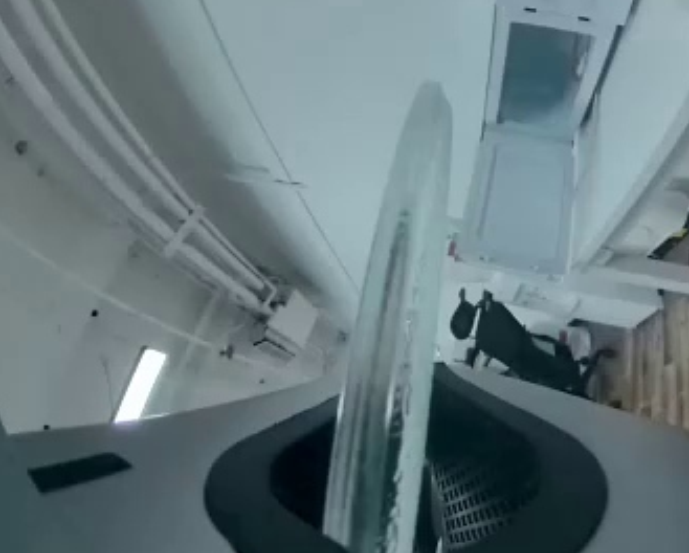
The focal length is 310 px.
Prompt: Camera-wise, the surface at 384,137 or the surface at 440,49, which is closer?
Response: surface at 440,49

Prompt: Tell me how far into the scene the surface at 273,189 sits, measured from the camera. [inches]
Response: 84.3

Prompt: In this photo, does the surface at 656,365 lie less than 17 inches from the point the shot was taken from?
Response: no

